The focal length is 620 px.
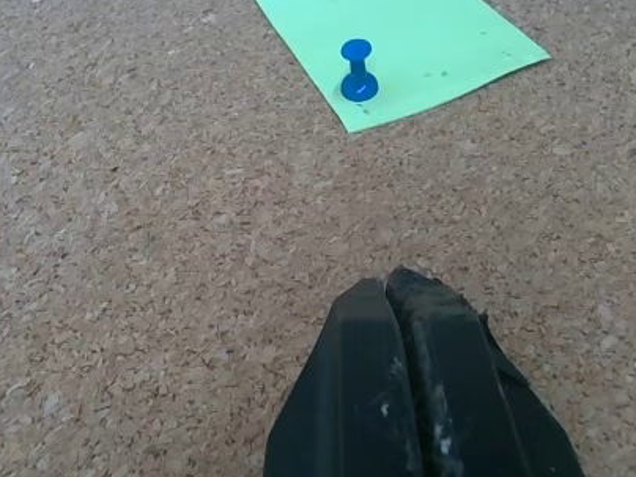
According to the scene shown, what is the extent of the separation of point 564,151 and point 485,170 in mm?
18

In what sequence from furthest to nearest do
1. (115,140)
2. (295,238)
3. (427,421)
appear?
(115,140) → (295,238) → (427,421)

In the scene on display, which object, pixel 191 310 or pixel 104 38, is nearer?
pixel 191 310

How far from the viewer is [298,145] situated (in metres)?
0.135

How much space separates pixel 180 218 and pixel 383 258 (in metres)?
0.042

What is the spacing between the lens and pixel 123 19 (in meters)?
0.176

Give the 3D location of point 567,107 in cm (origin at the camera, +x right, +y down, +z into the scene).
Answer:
(5.6, -2.9, 13.5)

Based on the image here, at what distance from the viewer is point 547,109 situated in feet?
0.444

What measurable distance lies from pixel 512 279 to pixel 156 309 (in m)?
0.063

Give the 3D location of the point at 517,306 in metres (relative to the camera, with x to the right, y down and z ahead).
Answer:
(0.034, 0.012, 0.104)

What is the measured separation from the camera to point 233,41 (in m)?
0.163

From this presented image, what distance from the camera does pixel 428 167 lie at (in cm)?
12.7

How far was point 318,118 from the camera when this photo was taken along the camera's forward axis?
140 millimetres

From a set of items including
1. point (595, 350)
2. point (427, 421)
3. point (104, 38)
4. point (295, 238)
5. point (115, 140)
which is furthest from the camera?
point (104, 38)

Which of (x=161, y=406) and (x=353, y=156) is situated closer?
(x=161, y=406)

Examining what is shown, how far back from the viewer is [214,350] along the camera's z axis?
105 millimetres

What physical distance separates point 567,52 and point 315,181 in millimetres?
72

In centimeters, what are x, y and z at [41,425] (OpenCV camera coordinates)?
(-4.4, 3.0, 9.9)

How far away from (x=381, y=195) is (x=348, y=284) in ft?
0.074

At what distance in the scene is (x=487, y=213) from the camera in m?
0.118

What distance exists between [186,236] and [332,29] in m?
0.075

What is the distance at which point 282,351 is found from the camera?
103 mm

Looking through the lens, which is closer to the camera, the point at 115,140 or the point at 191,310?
the point at 191,310
